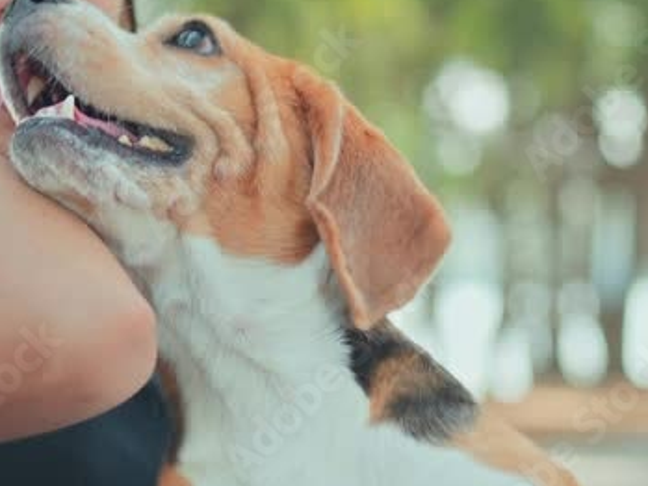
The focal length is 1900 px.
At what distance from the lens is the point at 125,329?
2.22 m

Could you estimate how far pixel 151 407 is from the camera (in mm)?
2861

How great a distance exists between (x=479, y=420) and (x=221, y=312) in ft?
1.25

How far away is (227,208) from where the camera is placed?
272 centimetres

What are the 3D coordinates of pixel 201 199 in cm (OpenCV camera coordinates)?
(-17, -6, 270)

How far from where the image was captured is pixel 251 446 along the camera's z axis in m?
2.50

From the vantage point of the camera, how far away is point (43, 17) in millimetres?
2610

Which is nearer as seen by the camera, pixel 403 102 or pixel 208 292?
pixel 208 292

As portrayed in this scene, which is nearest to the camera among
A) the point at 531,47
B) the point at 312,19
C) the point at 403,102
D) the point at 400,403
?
the point at 400,403

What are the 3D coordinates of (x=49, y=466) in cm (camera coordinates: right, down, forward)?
(-37, 30, 253)

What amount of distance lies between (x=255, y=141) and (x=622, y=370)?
2755 cm

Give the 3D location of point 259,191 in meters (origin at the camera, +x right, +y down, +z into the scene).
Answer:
(-0.09, -0.07, 2.76)

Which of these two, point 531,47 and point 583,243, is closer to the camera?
point 531,47

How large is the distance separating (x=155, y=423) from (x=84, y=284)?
66cm

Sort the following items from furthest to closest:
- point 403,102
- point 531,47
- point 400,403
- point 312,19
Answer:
point 403,102 > point 312,19 > point 531,47 > point 400,403

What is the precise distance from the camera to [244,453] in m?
2.49

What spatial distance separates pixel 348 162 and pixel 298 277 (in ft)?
0.59

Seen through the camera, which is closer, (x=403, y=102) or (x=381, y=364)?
(x=381, y=364)

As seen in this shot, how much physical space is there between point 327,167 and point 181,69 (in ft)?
1.02

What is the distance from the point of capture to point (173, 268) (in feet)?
8.80

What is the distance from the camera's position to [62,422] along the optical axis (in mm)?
2290

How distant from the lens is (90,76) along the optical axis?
271cm

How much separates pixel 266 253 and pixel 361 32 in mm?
27992
